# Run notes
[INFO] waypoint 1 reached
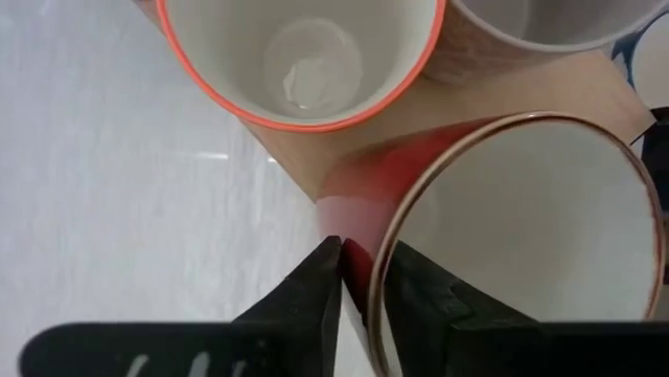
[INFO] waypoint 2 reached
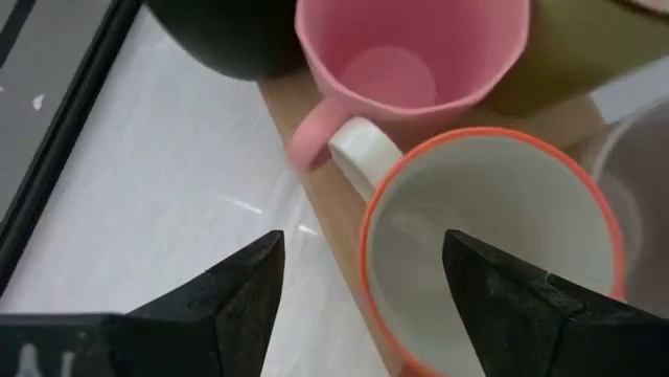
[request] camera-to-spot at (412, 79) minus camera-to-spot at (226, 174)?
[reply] About -18.9 cm
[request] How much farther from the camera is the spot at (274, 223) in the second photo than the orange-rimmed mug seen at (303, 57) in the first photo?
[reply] 16.4 cm
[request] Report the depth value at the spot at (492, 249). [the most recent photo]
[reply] About 9.0 cm
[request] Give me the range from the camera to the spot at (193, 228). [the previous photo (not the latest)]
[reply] About 35.6 cm
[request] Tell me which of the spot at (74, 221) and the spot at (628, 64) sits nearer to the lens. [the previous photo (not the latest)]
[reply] The spot at (628, 64)
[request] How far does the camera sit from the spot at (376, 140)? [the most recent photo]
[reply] About 12.3 cm
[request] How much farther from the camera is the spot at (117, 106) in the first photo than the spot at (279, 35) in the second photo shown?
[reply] 18.7 cm
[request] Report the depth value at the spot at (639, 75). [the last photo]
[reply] About 37.7 cm
